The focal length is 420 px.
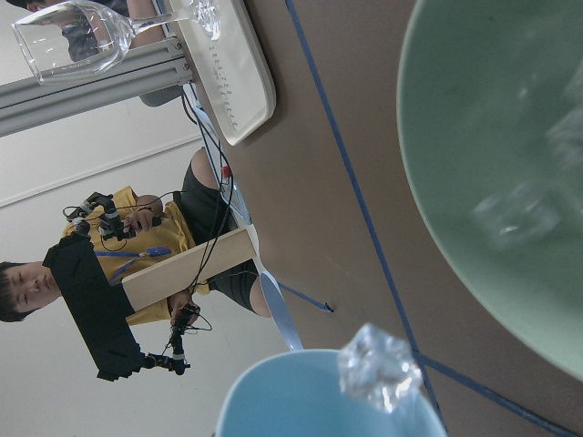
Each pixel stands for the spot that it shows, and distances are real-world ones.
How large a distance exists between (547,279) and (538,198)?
0.03 meters

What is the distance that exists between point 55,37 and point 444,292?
16.82 inches

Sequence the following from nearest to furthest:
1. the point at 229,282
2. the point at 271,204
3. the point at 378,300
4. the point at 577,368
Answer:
the point at 577,368 < the point at 378,300 < the point at 271,204 < the point at 229,282

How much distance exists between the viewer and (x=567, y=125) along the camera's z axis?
0.507 ft

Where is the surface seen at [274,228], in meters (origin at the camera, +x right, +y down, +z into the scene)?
(-0.025, 0.010, 0.606)

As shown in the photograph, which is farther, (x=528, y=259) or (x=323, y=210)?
(x=323, y=210)

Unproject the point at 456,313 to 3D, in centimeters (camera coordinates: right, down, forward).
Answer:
(11.1, 6.2, 28.4)

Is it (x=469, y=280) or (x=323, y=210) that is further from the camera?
(x=323, y=210)

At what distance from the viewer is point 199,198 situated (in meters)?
1.55

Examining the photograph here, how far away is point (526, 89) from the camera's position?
6.22 inches

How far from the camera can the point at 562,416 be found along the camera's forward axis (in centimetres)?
23.1

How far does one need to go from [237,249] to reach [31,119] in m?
0.78

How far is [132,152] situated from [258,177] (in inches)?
82.69

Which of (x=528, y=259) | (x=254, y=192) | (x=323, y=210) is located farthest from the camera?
(x=254, y=192)

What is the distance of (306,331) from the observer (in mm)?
691

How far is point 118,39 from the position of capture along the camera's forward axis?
1.457 ft

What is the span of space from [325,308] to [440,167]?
0.39 metres

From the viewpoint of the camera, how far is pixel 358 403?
19.6cm

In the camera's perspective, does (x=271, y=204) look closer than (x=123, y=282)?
Yes

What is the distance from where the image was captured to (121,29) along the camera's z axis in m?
0.44

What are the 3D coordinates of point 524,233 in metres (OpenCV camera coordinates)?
(0.090, 0.005, 0.165)

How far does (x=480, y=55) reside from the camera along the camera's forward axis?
0.15 m

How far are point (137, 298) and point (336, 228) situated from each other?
97.9 cm
